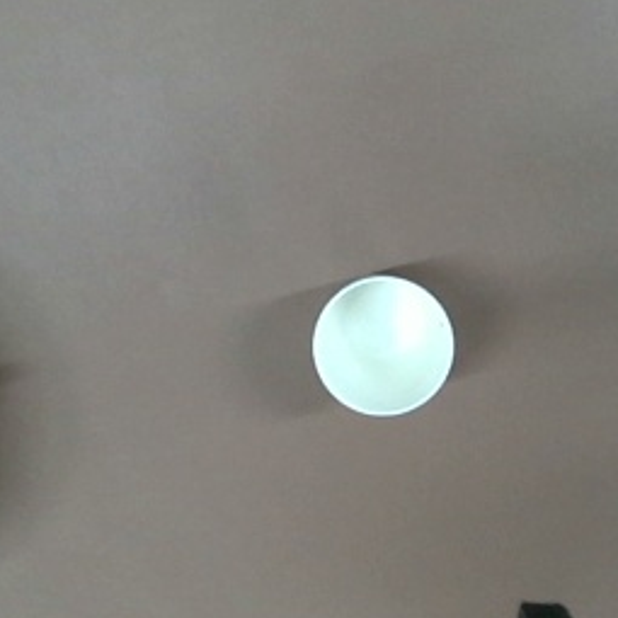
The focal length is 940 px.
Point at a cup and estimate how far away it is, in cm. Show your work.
Pixel: (384, 335)
Opposite edges: (352, 283), (415, 409)
Size in the image = sqrt((415 - 352)**2 + (409 - 283)**2) = 141 px
Actual size ~ 7.7 cm
Distance = focal length * actual size / size in the image = 940 * 7.7 / 141 = 51.3 cm
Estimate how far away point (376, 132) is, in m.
0.576
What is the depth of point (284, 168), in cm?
58.1
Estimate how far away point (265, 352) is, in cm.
60.0
